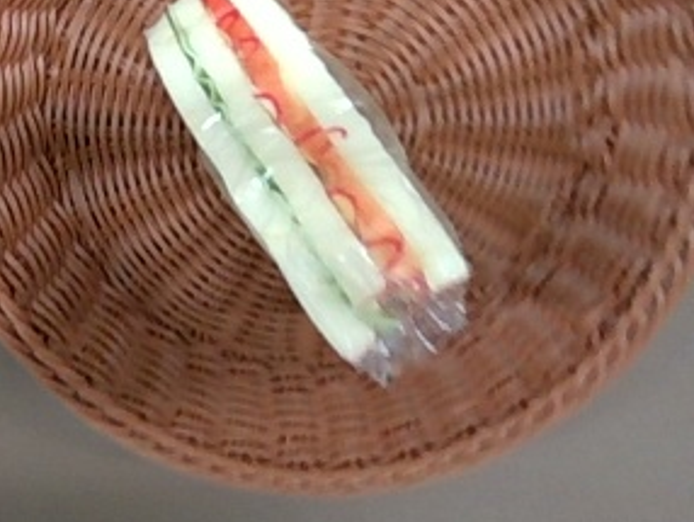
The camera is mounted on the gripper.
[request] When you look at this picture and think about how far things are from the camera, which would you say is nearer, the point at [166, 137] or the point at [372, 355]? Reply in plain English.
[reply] Looks like the point at [372, 355].
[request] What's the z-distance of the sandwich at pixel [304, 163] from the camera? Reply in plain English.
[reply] I'd estimate 300 mm.
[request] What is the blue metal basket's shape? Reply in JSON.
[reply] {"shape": "round", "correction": "The basket is reddish-brown and woven, not blue metal."}
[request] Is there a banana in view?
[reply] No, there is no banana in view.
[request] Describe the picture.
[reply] What looks like a sandwich in clear plastic wrap, with white layers and red and green fillings, lies in a round reddish-brown woven basket on a grey surface.
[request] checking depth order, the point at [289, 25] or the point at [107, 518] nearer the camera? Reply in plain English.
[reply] The point at [289, 25] is closest.
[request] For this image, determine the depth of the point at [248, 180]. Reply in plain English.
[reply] 308 mm or so.
